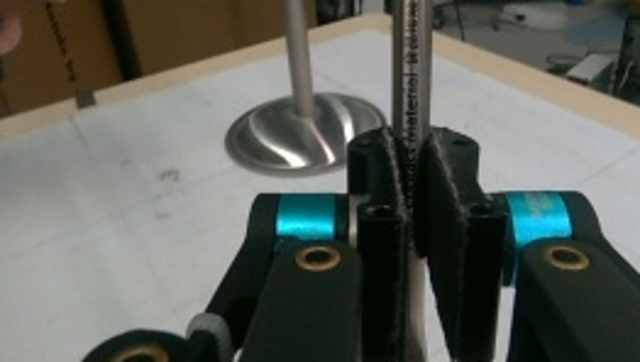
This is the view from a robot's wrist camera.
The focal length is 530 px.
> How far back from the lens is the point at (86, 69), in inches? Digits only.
65.6
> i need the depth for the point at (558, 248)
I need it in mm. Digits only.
67
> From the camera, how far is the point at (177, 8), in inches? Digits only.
71.9
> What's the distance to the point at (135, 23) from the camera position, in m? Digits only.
1.756
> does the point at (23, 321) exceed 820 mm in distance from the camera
no
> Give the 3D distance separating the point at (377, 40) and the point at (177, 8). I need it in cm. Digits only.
134.9
